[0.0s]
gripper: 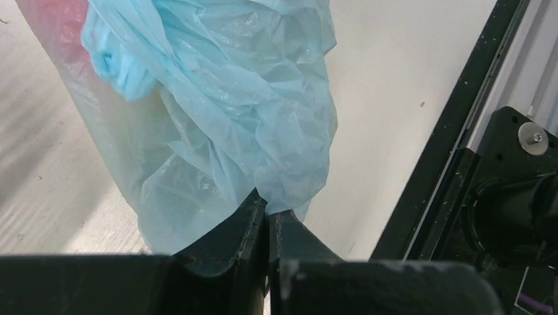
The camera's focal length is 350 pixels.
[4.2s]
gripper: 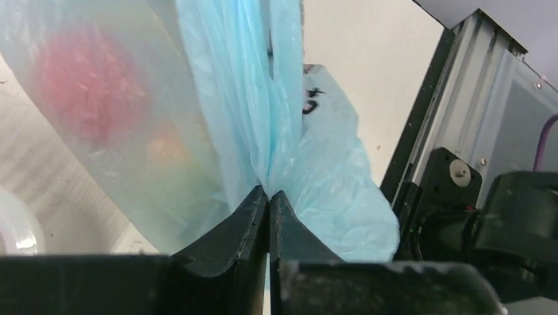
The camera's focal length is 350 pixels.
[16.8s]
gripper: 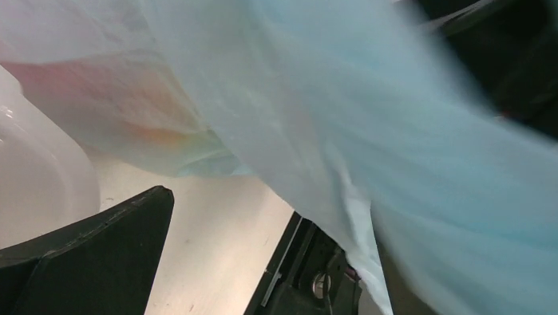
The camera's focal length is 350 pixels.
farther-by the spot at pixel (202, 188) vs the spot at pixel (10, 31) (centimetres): 8.8
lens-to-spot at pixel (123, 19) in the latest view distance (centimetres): 26.2
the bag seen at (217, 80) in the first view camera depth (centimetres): 13.1
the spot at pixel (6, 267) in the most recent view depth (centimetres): 6.4
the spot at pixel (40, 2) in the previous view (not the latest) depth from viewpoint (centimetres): 26.3
